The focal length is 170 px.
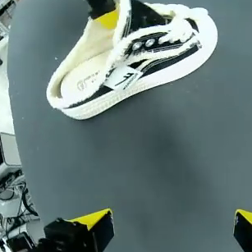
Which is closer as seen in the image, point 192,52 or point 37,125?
point 192,52

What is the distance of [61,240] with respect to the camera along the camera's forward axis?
63 millimetres

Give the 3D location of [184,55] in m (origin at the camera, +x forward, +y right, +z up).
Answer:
(0.206, 0.073, 0.096)

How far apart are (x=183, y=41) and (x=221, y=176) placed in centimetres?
18.8

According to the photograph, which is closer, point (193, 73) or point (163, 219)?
point (163, 219)

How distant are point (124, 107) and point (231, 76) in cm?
17.4

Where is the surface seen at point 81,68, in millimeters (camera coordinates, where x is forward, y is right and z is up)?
(207, -59, 72)

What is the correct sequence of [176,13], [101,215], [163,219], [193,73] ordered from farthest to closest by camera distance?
[193,73], [163,219], [176,13], [101,215]

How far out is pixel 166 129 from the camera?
0.745ft

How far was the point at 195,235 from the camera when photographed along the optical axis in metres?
0.190

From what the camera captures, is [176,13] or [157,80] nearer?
[176,13]

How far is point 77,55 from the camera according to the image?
201 millimetres

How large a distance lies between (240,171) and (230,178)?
1.8 centimetres

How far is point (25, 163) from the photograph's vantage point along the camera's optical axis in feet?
0.852

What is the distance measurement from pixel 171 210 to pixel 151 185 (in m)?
0.044

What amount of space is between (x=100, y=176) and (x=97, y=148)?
38 millimetres

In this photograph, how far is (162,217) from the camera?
0.204 metres

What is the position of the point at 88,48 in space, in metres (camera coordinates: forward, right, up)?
(0.198, -0.052, 0.097)

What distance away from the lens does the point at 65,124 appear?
0.257 meters

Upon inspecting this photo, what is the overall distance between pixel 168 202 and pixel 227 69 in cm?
22.2

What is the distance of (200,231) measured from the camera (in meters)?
0.190

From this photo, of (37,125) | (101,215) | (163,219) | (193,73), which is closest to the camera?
(101,215)

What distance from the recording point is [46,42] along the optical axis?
311mm
